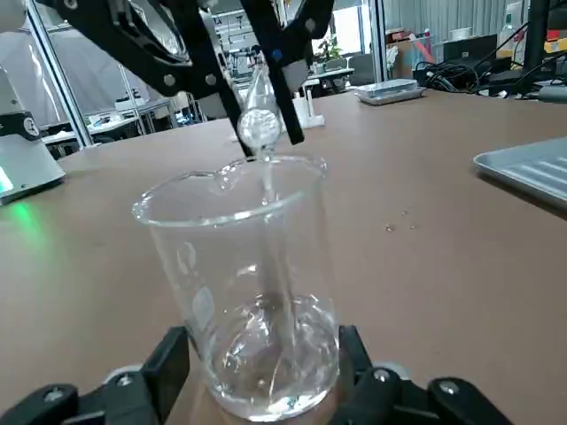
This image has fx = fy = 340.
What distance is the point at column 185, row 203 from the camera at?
151 mm
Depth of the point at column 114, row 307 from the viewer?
249 mm
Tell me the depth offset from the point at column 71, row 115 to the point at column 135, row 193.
-698 mm
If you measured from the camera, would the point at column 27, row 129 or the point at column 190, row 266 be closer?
the point at column 190, row 266
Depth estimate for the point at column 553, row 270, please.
199 mm
